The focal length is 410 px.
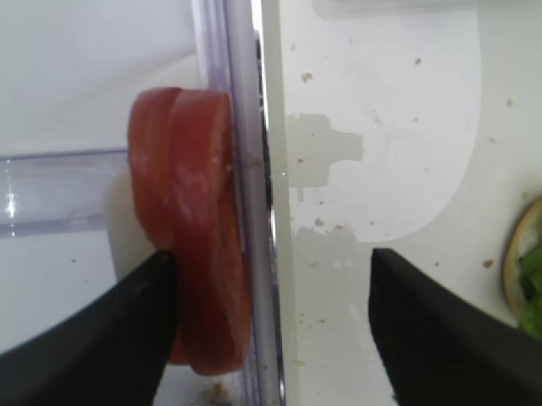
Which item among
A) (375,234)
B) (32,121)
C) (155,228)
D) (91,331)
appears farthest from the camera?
(375,234)

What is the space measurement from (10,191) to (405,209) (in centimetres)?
16.9

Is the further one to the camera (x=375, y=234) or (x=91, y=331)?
(x=375, y=234)

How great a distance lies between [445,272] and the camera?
19.5cm

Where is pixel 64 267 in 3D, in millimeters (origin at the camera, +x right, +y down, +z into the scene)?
(-93, 38, 187)

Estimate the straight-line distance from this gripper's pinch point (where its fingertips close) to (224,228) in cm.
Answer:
2.1

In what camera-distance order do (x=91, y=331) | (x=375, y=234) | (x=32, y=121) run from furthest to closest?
(x=375, y=234) → (x=32, y=121) → (x=91, y=331)

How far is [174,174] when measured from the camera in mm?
109

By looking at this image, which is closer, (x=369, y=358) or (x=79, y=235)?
(x=79, y=235)

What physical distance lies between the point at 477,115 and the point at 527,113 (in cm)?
2.1

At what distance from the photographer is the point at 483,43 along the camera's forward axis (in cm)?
16.7

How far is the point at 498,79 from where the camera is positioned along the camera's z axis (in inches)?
6.72

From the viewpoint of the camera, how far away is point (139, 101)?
118mm

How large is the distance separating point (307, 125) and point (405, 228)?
65 mm

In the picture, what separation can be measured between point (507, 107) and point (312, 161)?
8.4 centimetres

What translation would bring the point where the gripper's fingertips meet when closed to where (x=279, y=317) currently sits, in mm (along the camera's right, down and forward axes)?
(2, 36, 75)

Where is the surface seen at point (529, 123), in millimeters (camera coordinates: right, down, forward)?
(109, -25, 177)

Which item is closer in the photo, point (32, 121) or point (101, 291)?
point (32, 121)

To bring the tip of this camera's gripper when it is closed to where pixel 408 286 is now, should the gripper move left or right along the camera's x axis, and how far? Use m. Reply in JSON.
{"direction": "right", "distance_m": 0.029}

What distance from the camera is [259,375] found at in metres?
0.207

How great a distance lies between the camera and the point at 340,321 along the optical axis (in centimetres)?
20.0

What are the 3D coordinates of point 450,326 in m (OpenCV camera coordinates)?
(0.032, 0.026, 0.076)

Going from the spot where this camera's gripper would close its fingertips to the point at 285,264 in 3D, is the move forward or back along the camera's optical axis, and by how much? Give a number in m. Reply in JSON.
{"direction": "forward", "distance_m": 0.068}

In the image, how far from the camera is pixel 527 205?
18.7 cm

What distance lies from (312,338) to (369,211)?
0.069 metres

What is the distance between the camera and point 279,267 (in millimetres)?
189

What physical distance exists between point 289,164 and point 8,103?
11.5 centimetres
